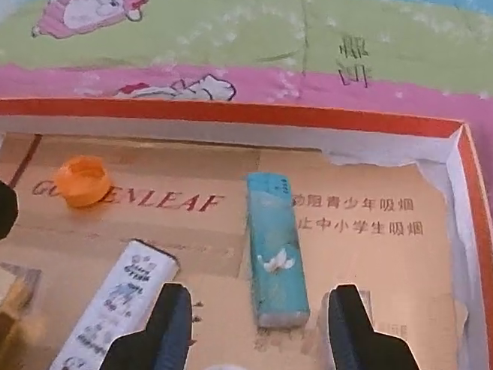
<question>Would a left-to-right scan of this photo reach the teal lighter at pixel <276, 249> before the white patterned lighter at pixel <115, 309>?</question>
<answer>no</answer>
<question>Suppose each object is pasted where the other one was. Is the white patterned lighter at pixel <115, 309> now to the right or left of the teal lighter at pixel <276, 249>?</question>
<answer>right</answer>
